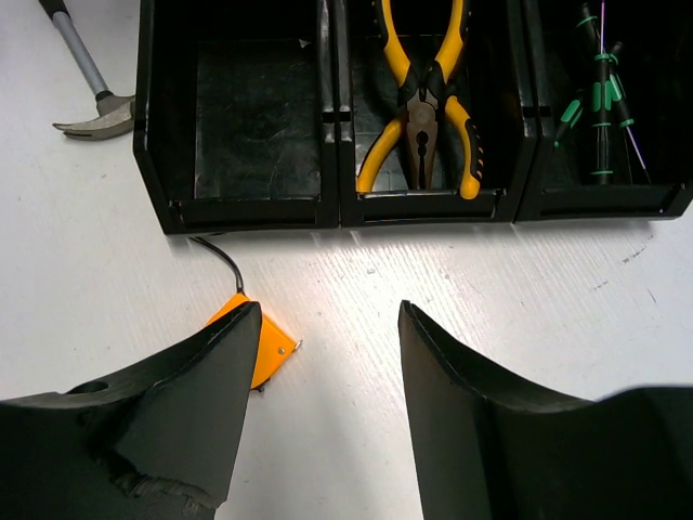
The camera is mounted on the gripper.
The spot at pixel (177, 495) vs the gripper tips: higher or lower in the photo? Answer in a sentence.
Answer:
In the photo, the spot at pixel (177, 495) appears lower than the gripper tips.
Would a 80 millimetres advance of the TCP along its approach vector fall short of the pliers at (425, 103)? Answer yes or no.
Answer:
Yes.
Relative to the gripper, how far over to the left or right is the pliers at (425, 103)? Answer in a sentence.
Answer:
Centering the tool tip on the pliers at (425, 103) calls for a sideways translation of 5.9 centimetres right.
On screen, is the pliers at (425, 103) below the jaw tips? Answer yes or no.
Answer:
No.
